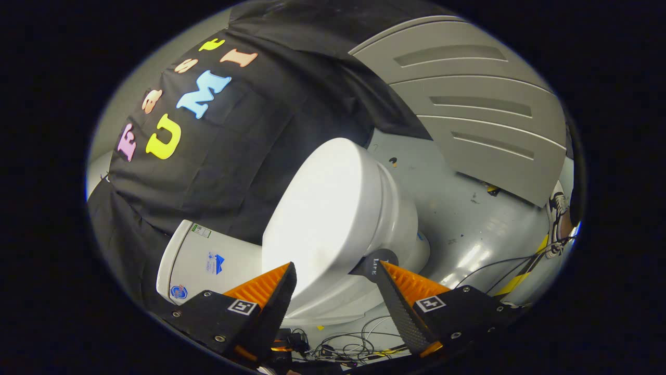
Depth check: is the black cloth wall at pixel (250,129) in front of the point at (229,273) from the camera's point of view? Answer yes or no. no
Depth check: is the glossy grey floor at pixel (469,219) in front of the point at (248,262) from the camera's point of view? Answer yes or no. no
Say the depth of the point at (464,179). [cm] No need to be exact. 59 cm
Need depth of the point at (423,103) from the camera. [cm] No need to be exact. 32 cm
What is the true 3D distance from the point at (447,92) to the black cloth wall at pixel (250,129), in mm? 1075 mm
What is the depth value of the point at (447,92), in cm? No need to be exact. 22 cm
